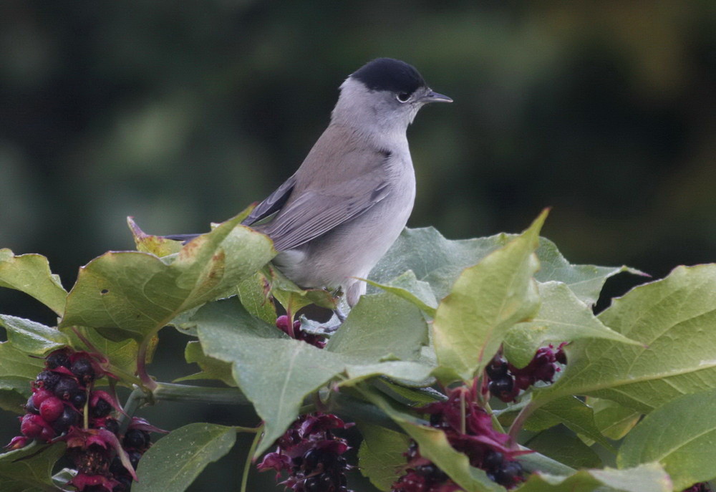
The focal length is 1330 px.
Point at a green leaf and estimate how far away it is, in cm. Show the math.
Location: (469, 253)
Edge pixels: (385, 255), (639, 272)
Size in the image = sqrt((639 - 385)^2 + (272 - 255)^2) = 255 px
True size ≈ 9.8 cm
Depth = focal length * true size / size in the image = 1330 * 9.8 / 255 = 51.1 cm
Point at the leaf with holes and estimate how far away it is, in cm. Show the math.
Location: (162, 284)
Edge pixels: (64, 316), (271, 246)
Size in the image = sqrt((271 - 64)^2 + (316 - 246)^2) = 219 px
True size ≈ 7.1 cm
Depth = focal length * true size / size in the image = 1330 * 7.1 / 219 = 43.1 cm
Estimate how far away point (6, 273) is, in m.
0.447
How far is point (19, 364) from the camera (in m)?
0.468
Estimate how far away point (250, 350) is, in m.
0.413
